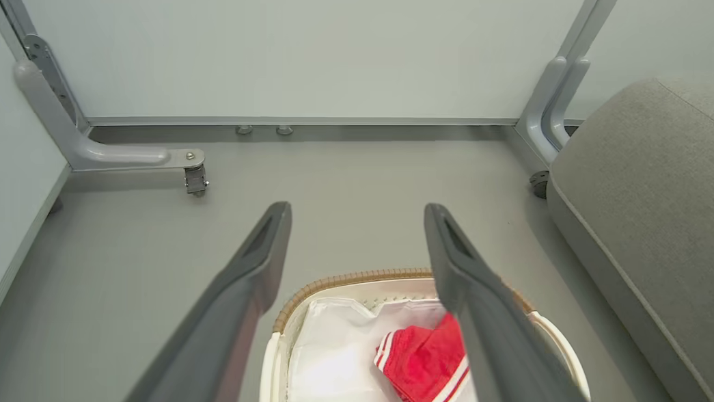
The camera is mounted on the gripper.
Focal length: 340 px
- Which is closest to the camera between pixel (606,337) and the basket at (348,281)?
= basket at (348,281)
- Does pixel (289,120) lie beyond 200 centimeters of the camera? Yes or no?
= no
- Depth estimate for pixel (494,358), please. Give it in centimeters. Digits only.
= 6.7
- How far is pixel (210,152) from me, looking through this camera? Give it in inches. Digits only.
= 27.8
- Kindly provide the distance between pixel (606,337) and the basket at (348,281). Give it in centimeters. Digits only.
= 46.1
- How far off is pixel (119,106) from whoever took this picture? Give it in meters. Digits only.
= 0.602
